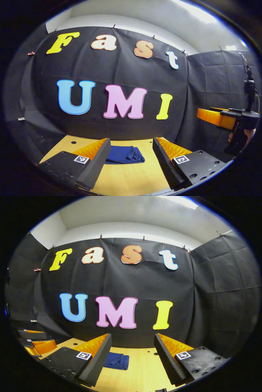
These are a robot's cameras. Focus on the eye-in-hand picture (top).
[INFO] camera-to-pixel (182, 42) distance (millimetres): 1030
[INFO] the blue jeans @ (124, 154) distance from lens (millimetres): 577
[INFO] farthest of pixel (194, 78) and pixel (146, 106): pixel (194, 78)
